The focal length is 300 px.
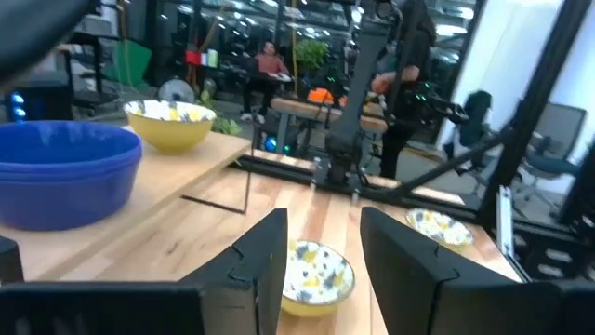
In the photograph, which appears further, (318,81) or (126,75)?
(126,75)

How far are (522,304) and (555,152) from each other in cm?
389.0

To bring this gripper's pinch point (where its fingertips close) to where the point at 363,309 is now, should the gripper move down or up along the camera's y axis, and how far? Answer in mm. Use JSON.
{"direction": "down", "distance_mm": 175}

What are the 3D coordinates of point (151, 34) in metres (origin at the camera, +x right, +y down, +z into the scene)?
(-2.347, -2.147, 4.725)

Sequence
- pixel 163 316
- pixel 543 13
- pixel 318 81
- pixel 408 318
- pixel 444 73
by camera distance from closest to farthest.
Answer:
pixel 163 316 < pixel 408 318 < pixel 318 81 < pixel 543 13 < pixel 444 73

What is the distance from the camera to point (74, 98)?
3514 millimetres

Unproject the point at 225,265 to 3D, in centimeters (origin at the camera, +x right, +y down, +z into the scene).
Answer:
(-1.6, 2.0, 6.4)

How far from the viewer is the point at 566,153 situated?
294.1cm

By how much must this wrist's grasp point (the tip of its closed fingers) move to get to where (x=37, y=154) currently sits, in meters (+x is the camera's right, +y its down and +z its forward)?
(-0.248, -0.034, 0.161)

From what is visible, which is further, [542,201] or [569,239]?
[542,201]

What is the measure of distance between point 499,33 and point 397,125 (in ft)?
9.740

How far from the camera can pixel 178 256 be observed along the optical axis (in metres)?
0.457

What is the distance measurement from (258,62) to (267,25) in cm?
69.2

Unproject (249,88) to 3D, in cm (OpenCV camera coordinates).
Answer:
(-71.8, -117.8, 433.8)

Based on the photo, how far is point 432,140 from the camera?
4350 mm

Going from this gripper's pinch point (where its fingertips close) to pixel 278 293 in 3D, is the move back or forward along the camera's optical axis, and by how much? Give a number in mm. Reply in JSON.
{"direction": "back", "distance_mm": 24}

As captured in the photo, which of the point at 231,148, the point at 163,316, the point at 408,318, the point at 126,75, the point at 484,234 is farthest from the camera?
the point at 126,75

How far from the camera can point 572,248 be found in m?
0.703

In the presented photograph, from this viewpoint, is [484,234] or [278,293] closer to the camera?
[278,293]

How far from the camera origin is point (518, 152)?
2.175 ft

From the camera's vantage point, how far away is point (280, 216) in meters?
0.097

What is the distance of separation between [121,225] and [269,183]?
0.518 metres

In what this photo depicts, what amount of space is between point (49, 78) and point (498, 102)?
5396mm

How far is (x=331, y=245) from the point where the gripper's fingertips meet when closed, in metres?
0.465

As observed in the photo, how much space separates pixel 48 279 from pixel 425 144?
4.681 metres

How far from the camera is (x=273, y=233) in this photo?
0.271 feet

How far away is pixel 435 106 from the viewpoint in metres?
2.006
